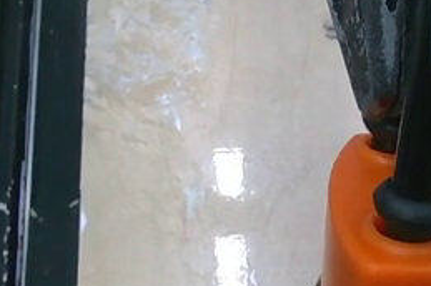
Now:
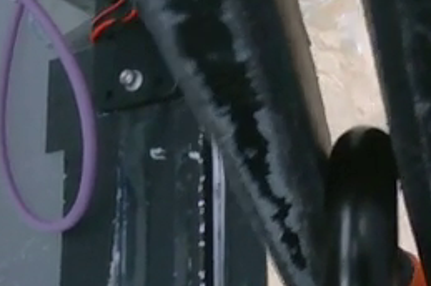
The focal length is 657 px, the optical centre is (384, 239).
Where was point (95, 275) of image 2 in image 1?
out of view
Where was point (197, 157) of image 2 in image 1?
[3, 208]
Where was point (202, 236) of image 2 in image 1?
[4, 285]
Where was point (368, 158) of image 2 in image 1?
moved
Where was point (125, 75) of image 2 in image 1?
out of view
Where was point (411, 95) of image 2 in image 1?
moved
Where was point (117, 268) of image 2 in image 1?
out of view
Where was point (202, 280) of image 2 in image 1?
out of view
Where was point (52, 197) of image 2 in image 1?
out of view
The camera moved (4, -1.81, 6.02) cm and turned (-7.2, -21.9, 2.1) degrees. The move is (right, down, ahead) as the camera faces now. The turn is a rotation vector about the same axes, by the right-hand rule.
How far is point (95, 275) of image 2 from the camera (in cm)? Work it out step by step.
Match in image 1: out of view, so can't triangulate
Estimated depth ≈ 39.8 cm
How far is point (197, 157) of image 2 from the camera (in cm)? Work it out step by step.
Match in image 1: (3, 208)
Lens distortion: too large to triangulate
Estimated depth ≈ 38.3 cm
